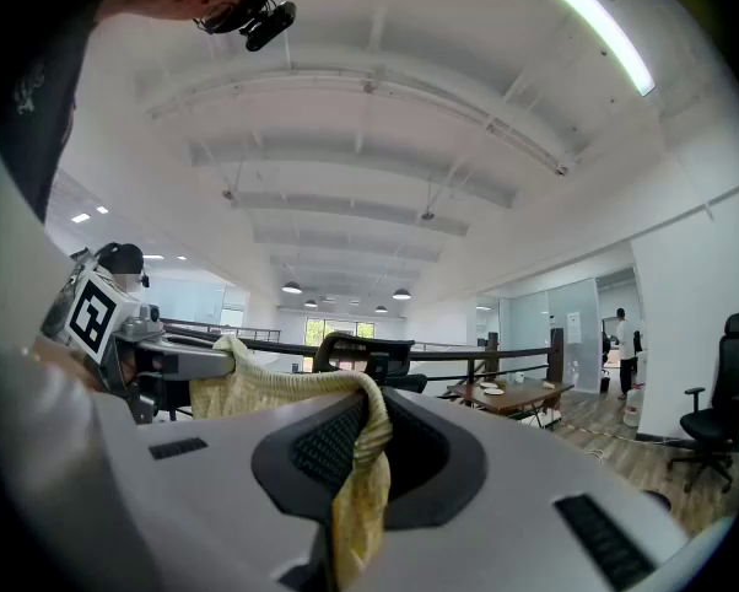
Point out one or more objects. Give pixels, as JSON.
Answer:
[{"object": "cloth", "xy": [361, 473]}]

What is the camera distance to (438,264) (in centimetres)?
566.2

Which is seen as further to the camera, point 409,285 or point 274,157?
point 409,285

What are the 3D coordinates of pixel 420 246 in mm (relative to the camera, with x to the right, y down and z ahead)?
(1524, -1503, 5341)

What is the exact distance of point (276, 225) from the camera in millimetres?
4637

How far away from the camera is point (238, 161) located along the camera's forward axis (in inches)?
89.48

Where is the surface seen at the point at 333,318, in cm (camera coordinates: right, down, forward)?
(-147.8, 92.3, 743.7)

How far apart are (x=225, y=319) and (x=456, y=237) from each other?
302.66 inches

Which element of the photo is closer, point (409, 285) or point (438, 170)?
point (438, 170)

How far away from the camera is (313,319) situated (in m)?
7.410

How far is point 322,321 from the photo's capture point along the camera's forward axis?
7.415 m

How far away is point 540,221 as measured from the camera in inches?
86.63

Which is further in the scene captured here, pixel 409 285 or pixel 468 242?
pixel 409 285

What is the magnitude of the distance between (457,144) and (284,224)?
435.1 centimetres

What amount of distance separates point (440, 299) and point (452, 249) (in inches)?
60.80

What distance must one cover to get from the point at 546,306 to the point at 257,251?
8525mm

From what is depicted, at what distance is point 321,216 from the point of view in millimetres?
4266

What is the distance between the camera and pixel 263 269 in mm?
6033
